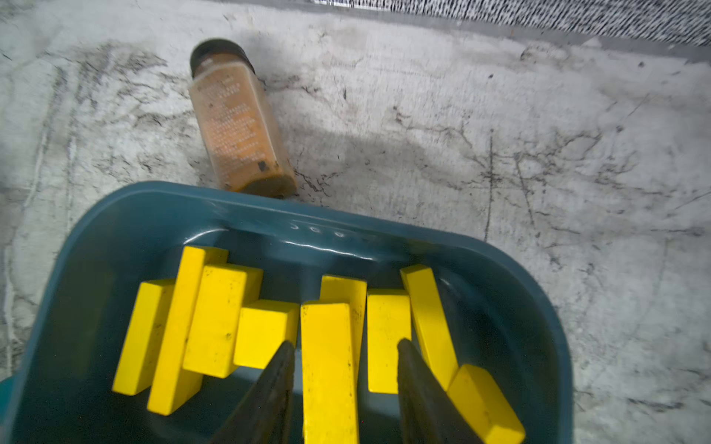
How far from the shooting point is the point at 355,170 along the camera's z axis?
0.190 meters

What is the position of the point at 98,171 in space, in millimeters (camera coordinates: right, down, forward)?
(-209, -35, 210)

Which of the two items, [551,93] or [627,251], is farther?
[551,93]

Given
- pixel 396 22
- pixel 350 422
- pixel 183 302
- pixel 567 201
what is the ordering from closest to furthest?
pixel 350 422 → pixel 183 302 → pixel 567 201 → pixel 396 22

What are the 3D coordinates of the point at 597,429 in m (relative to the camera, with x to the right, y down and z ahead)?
(0.153, 0.121, 0.151)

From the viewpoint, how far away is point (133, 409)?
0.534 feet

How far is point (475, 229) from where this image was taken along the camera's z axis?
17.5cm

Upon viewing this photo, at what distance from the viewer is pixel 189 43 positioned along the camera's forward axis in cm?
22.3

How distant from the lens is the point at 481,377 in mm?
126

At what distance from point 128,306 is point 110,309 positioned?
1.1 centimetres

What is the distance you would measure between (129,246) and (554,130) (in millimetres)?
295

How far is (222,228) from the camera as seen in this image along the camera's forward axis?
0.182 meters

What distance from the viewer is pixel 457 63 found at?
0.197 m

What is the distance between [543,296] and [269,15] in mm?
273

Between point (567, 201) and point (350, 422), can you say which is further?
point (567, 201)

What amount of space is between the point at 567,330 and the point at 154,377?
258 millimetres

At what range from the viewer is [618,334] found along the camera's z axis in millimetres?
158
